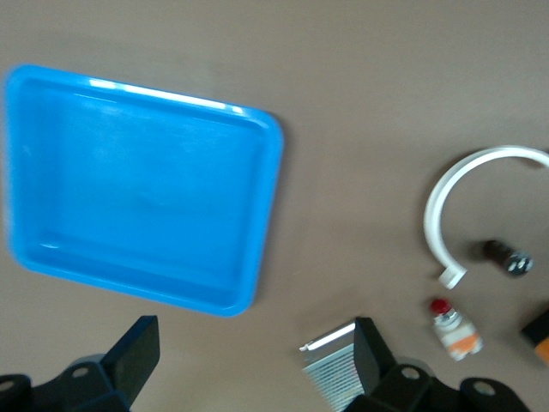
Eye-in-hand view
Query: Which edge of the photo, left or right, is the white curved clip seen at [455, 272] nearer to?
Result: right
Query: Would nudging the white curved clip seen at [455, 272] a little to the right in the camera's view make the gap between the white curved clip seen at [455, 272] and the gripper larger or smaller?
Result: larger
